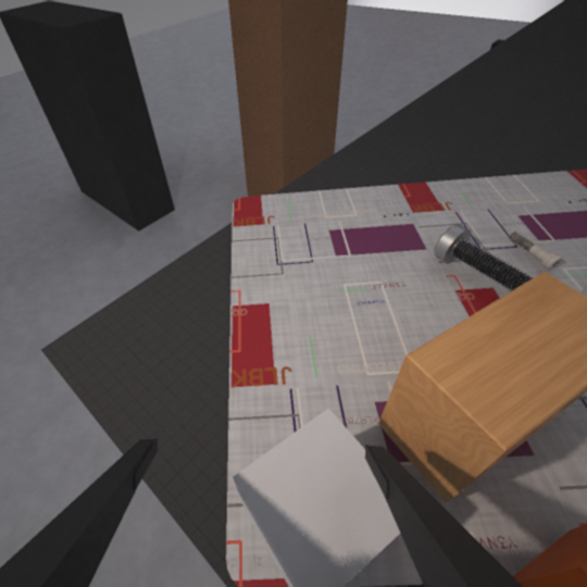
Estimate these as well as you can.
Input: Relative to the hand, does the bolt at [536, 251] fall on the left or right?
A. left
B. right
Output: B
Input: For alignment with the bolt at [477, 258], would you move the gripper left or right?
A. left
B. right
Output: B
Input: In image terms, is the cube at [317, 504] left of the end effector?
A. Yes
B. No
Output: B
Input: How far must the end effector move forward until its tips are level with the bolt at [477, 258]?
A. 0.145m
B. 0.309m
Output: A
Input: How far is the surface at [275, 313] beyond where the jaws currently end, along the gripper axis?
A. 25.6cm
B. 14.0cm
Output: B
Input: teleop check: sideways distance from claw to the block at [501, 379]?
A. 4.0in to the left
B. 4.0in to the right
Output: B
